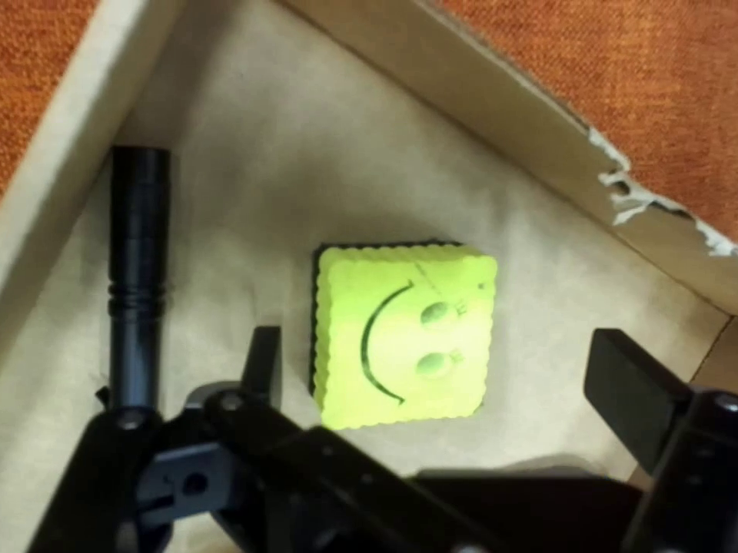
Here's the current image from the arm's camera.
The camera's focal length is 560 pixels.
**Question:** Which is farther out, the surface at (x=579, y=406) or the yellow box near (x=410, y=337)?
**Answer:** The surface at (x=579, y=406)

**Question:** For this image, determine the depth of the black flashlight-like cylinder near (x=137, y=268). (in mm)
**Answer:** About 150mm

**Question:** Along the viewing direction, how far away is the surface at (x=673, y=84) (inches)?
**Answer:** About 8.3in

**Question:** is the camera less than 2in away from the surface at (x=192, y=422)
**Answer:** Nope

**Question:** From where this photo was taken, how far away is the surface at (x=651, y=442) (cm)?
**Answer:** About 13.4cm

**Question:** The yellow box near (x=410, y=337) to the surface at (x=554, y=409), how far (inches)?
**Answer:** About 3.3in

